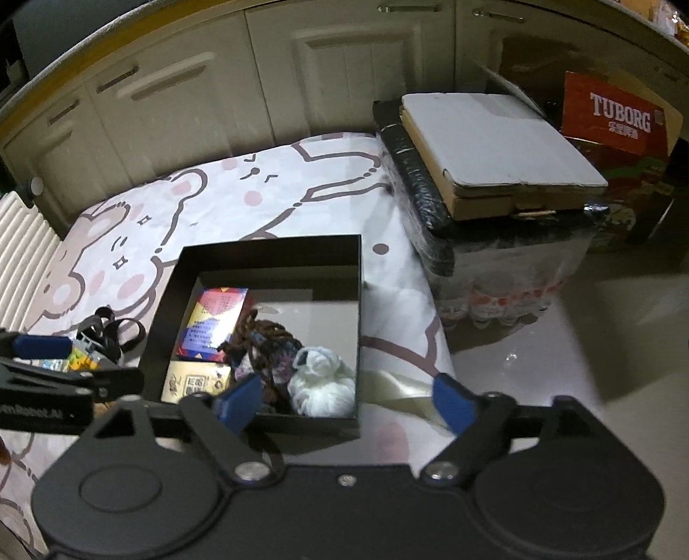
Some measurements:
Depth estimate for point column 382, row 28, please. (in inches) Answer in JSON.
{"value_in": 16.6}

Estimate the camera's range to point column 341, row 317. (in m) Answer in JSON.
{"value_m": 0.331}

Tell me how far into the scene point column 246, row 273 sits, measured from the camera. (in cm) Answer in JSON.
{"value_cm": 35.6}

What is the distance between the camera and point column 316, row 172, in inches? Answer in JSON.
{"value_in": 19.9}

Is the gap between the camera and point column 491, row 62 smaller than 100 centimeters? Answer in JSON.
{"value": true}

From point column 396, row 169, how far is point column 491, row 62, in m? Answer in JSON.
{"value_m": 0.348}

